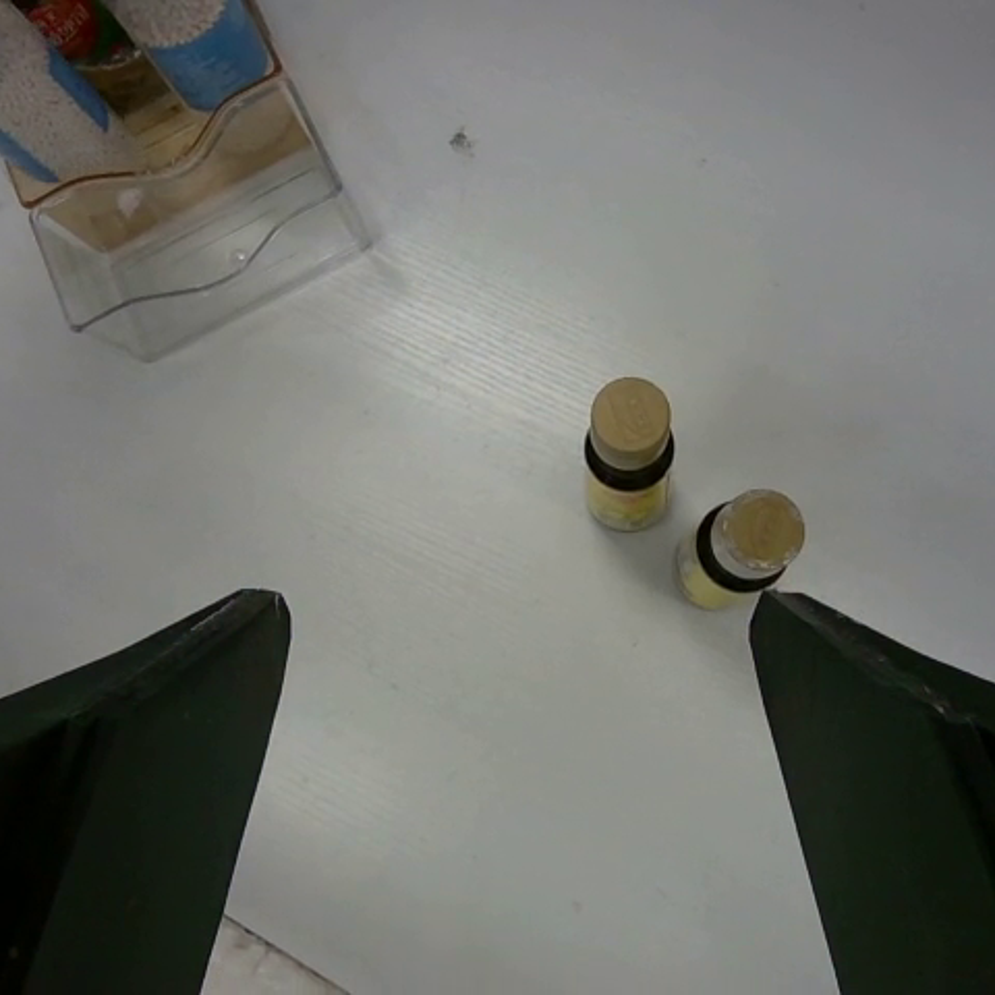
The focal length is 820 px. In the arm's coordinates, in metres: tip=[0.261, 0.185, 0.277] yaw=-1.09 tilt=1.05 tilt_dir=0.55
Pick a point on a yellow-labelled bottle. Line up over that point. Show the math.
Yellow-labelled bottle: pixel (631, 440)
Where the gripper would land: (587, 636)
Error right in the image ≈ 0.023 m
Error up in the image ≈ 0.064 m
Image right, in the arm's axes = (cos(yaw), sin(yaw)) = (cos(-1.09), sin(-1.09)) = (0.462, -0.887)
Image up, in the arm's axes = (-sin(yaw), cos(yaw)) = (0.887, 0.462)
Move = error right * image right + error up * image up = 0.023 * (0.462, -0.887) + 0.064 * (0.887, 0.462) = (0.067, 0.009) m
Target = tip + move = (0.261, 0.185) + (0.067, 0.009) = (0.328, 0.194) m
Length of the move = sqrt(0.067^2 + 0.009^2) = 0.068 m
Lined up to begin with (within 0.02 m)? 0.068 >= 0.02, so no
